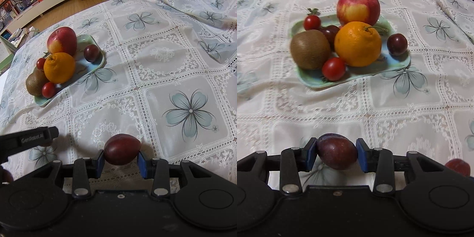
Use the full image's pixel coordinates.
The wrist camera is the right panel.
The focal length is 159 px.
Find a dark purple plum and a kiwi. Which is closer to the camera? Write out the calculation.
Dark purple plum: at (336, 150), depth ≈ 12.6 cm
Kiwi: at (309, 48), depth ≈ 20.4 cm
Comparison: 12.6 < 20.4
Answer: dark purple plum
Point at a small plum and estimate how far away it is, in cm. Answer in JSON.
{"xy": [397, 44], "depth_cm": 23.3}
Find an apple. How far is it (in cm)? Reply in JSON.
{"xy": [357, 8], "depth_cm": 21.0}
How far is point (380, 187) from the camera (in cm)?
6.1
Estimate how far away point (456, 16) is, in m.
0.34
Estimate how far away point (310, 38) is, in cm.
20.7
